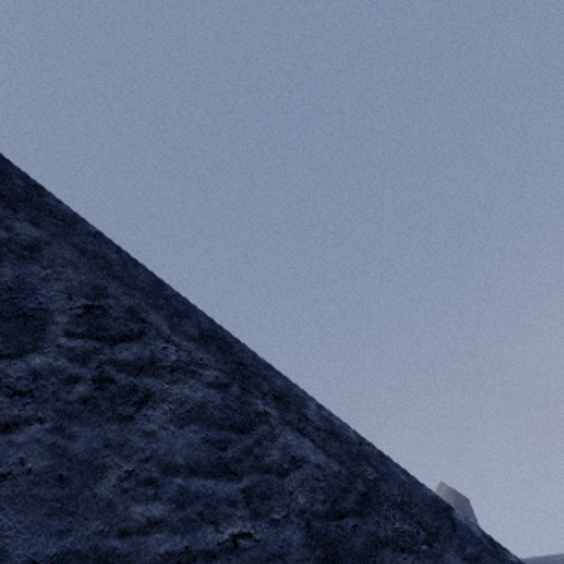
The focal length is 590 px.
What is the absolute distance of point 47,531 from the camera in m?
1.78

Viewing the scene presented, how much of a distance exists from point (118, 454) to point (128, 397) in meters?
0.23

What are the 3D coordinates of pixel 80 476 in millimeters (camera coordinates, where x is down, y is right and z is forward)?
(626, -619, 1935)

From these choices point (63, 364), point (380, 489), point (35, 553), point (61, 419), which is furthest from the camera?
point (380, 489)

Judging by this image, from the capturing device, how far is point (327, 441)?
8.02 feet

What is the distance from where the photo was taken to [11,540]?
5.68ft

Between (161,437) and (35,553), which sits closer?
(35,553)

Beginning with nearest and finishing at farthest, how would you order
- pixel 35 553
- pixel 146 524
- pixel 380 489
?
pixel 35 553 → pixel 146 524 → pixel 380 489

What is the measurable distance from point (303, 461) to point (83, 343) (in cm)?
94

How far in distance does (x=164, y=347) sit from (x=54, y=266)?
53 centimetres

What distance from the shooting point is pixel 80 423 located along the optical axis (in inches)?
81.2

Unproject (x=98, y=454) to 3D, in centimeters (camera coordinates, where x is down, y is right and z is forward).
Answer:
(58, -58, 201)

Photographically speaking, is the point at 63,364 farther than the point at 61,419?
Yes

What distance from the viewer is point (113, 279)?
8.42 ft

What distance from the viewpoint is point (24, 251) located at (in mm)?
2471

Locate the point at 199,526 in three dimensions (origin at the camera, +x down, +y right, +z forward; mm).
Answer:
(825, -261, 1971)

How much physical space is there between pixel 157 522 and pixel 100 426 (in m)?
0.38

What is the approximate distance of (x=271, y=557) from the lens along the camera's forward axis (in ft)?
6.53

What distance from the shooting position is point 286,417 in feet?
8.01

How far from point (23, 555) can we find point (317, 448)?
1104 millimetres

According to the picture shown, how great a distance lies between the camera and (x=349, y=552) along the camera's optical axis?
2.12 meters

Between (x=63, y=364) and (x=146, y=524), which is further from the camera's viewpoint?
(x=63, y=364)

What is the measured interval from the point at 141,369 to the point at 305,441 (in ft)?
2.31
